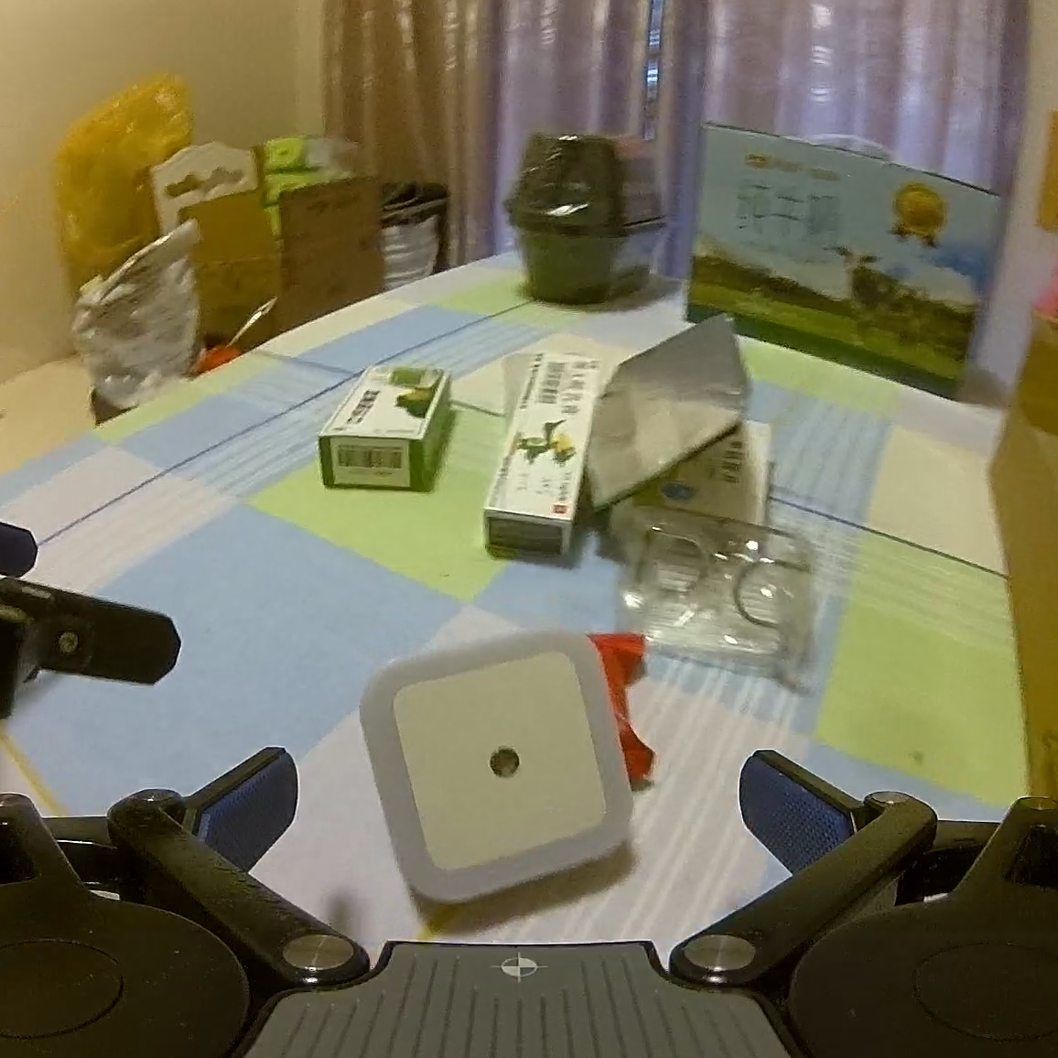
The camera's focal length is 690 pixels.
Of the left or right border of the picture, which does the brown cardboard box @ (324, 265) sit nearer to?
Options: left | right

left

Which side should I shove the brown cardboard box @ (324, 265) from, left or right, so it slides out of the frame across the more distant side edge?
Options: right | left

left

